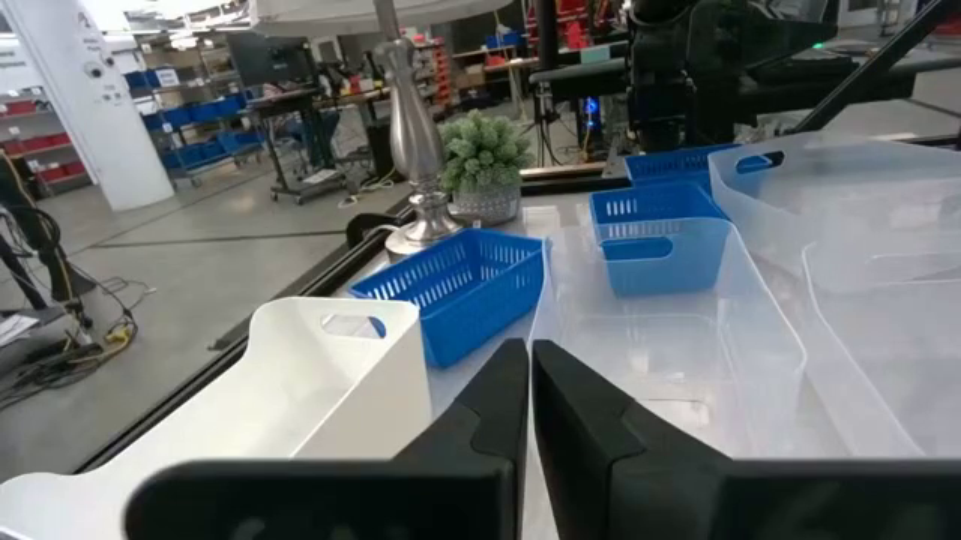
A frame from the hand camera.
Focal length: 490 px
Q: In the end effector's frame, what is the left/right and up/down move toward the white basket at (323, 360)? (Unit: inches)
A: You'd move 6 in left and 6 in down.
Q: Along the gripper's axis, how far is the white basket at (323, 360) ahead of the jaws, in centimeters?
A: Approximately 25 cm.
